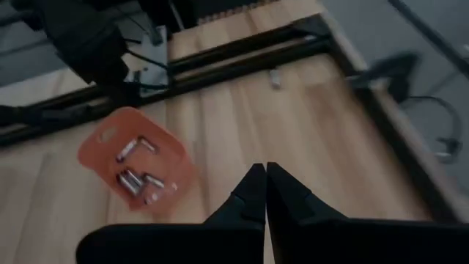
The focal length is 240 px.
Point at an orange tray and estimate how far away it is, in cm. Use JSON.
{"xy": [135, 164], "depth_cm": 36.5}
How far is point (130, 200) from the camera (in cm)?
32.1
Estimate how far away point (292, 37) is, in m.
0.436
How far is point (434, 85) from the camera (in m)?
1.318
